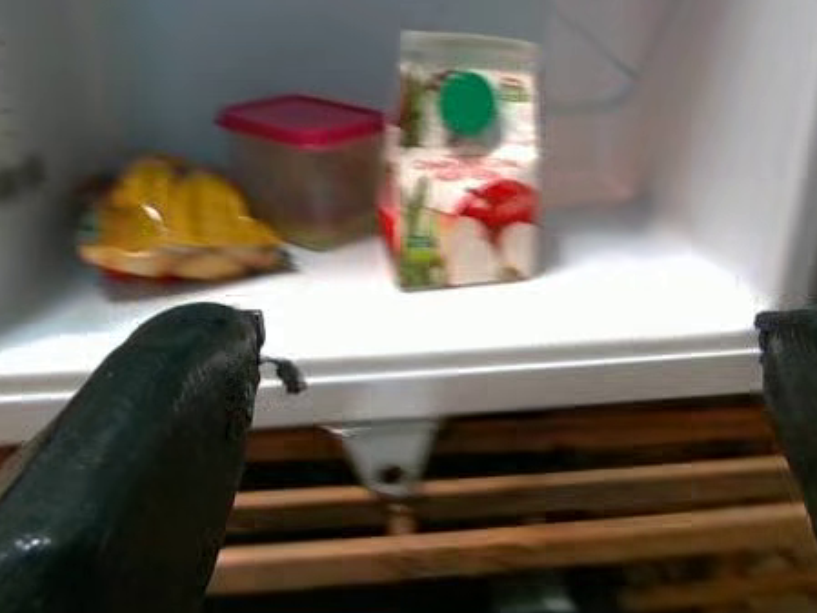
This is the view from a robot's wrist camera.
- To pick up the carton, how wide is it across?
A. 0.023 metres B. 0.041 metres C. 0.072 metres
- C
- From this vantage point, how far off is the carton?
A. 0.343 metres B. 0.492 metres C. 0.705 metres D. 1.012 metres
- A
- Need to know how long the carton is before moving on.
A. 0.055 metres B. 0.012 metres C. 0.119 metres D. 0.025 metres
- C
